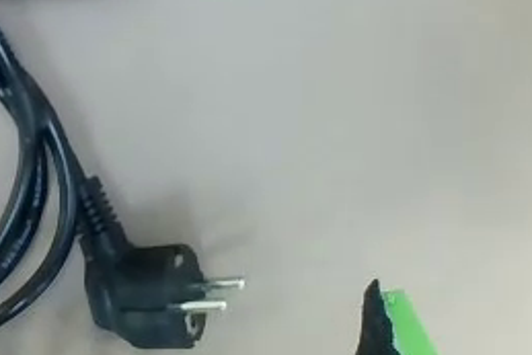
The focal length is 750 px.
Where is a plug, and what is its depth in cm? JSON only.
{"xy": [150, 292], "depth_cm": 24.6}
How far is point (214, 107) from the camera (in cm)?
25.9
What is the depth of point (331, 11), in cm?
24.8
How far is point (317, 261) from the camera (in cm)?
27.1
